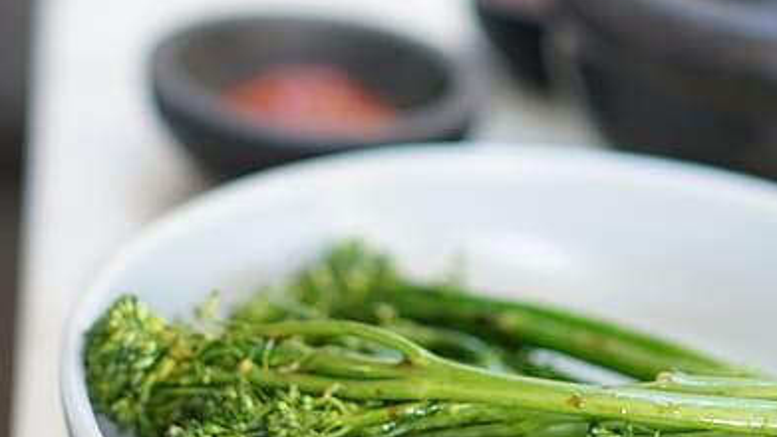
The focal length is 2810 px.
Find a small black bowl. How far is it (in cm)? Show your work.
Position in the image: (299, 42)
Edges: (152, 90), (473, 86)
Apparent size = √((473 − 152)² + (90 − 86)²) = 321 px
Actual size ≈ 9.8 cm
Distance from the camera = focal length × actual size ÷ apparent size = 2810 × 9.8 ÷ 321 = 85.8 cm
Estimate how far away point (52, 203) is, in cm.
81.7
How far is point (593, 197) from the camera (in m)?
0.763
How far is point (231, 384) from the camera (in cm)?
64.6
